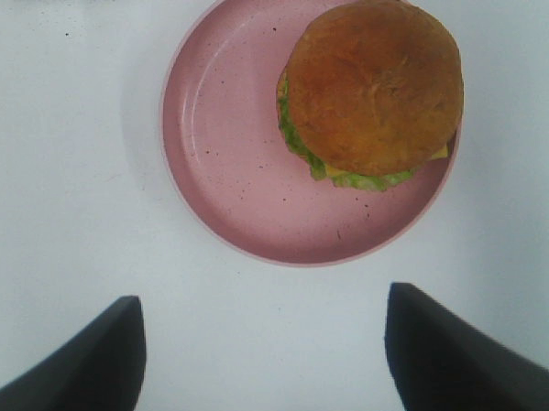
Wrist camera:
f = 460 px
gripper to the pink plate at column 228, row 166: go left or go right?
Left.
Where is the burger left-right relative to the gripper fingers, and how far?
Right by 6.3 cm.
If I want the jaws centered on the burger vertically in the wrist view, how far up or down do I go?
Up by 4.1 cm.
How far ahead of the fingertips is the pink plate, measured along the gripper's pointing direction?
23.8 cm.
